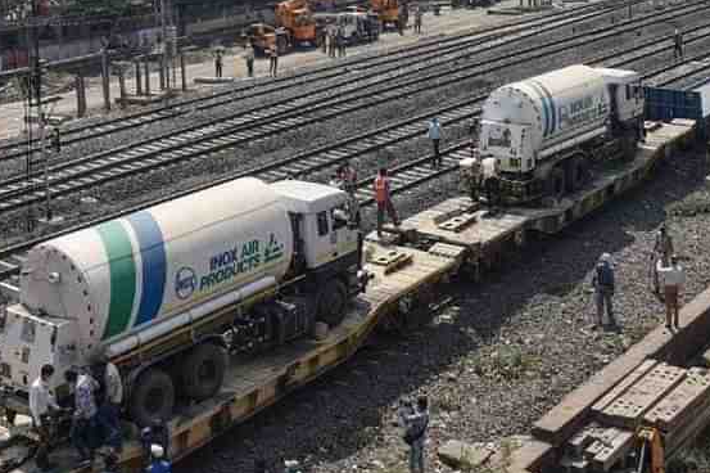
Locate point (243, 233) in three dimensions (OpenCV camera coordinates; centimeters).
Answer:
(-155, -4, 1606)

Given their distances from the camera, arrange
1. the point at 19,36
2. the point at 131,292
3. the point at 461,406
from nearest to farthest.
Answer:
the point at 131,292 → the point at 461,406 → the point at 19,36

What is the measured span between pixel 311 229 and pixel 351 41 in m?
39.0

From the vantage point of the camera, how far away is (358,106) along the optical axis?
37455 millimetres

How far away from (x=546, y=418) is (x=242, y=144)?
18.5 metres

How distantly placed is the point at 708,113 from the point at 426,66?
15947 millimetres

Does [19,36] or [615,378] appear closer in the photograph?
[615,378]

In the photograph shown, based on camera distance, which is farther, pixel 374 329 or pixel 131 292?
pixel 374 329

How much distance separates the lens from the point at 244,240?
16.1m

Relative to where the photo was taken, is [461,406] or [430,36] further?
[430,36]

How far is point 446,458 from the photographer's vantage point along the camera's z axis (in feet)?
50.2

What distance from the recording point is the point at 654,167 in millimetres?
29534

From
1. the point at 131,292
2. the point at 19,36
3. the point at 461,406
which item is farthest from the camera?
the point at 19,36

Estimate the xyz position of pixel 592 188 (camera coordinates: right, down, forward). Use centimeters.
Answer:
(533, -108, 2594)

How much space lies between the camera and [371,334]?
19475 millimetres

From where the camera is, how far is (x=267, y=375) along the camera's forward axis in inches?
653

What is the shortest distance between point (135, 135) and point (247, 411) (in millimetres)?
19449

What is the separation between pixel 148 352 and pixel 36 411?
66.8 inches

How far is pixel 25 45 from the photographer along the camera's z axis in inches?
2195

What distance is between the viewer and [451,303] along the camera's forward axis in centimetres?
2112

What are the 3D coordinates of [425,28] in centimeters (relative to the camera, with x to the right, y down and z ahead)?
(382, -1122, 6256)

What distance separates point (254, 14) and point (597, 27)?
869 inches

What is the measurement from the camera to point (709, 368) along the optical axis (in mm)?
18779
